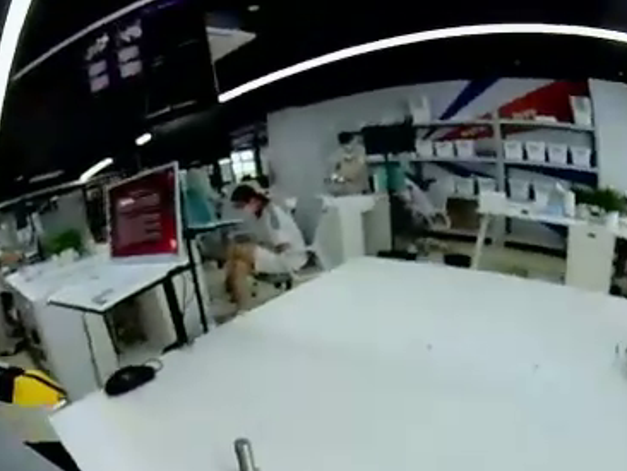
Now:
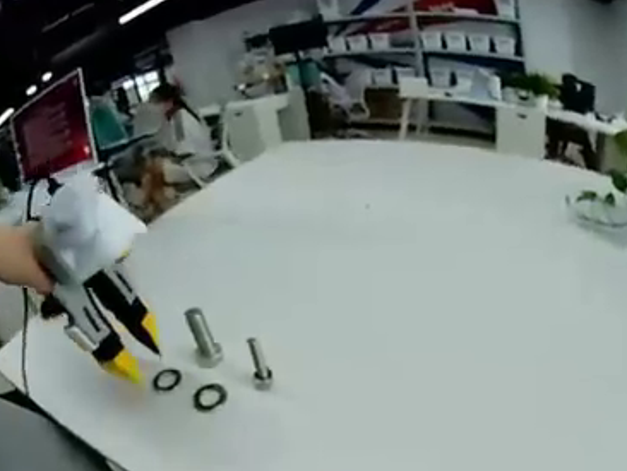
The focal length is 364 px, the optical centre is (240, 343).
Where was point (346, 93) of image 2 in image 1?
[429, 202]
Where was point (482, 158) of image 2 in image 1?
[545, 292]
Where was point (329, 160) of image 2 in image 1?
[396, 285]
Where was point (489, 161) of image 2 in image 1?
[551, 296]
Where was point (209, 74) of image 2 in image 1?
[303, 162]
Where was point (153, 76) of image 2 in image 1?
[249, 155]
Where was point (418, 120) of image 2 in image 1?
[495, 234]
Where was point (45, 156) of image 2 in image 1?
[132, 240]
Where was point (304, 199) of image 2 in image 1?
[368, 329]
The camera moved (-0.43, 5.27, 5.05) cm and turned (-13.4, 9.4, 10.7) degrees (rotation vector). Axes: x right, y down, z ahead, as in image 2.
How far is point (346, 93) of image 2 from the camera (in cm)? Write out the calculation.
Match in image 1: (429, 202)
Lens distortion: too large to triangulate
Depth by eye ≈ 332.8 cm
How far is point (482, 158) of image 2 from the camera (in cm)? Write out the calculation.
Match in image 1: (545, 292)
Lens distortion: too large to triangulate
Depth by eye ≈ 75.4 cm
